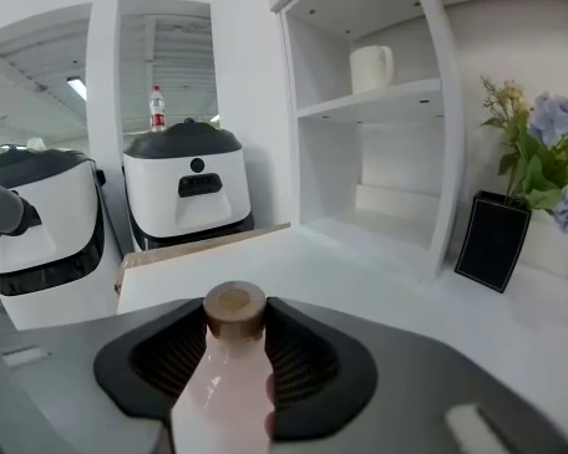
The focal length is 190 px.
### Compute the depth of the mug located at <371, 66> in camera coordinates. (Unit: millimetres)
249 millimetres

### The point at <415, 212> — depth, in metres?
0.432 metres

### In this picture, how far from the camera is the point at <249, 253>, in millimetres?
336 millimetres

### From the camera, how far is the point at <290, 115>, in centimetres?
34.8 centimetres

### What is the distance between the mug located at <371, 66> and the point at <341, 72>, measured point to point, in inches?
7.5 inches

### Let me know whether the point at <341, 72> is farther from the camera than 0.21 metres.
yes

